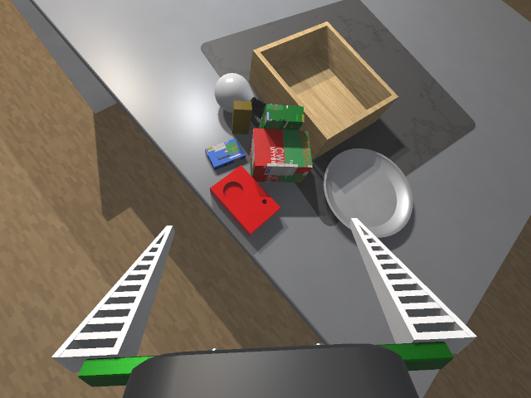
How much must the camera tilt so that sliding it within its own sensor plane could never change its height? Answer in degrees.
22
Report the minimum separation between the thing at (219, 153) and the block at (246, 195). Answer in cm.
2
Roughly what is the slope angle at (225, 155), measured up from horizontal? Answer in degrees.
0
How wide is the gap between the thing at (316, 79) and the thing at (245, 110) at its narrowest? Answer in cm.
6
